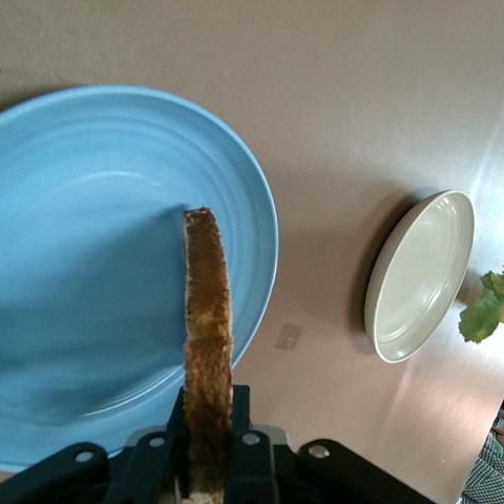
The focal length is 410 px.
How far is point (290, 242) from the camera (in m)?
0.309
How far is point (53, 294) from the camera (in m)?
0.199
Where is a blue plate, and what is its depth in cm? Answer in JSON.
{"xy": [44, 331], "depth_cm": 20.2}
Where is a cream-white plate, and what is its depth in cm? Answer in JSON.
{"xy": [422, 259], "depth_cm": 45.5}
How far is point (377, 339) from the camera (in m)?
0.443
